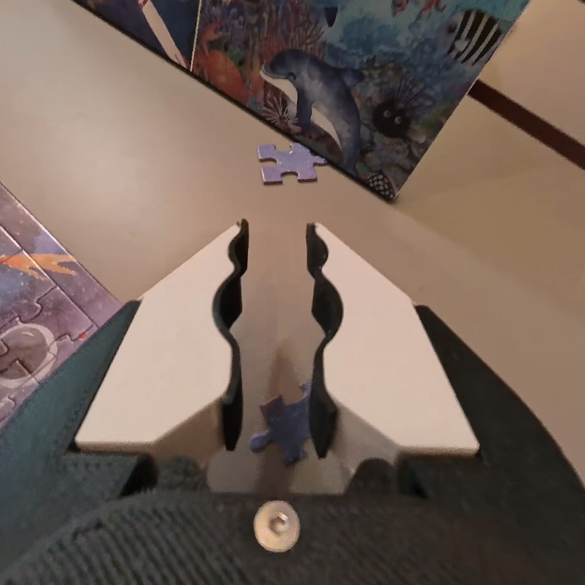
(1) Now determine: point <61, 274> or point <384, 542>, which is farther from the camera?
Solution: point <61, 274>
(2) Which is closer to where the photo was taken from, point <343, 310> or the silver screw at <276, 532>?
Solution: the silver screw at <276, 532>
(3) Report the depth value at point <555, 296>. Answer in centimeters.
Solution: approx. 21.5 centimeters
(4) what is the distance from camera to point <78, 61> minus the distance to point <196, 413>
Answer in centimeters.
Solution: approx. 15.5 centimeters
(5) How far does point <549, 440> lie from the point of view of this shot in centimeters?
Solution: approx. 6.8 centimeters
(6) How far apart are point <61, 274> and point <549, 440> in real space, point to point in centimeters?
Solution: approx. 19.3 centimeters
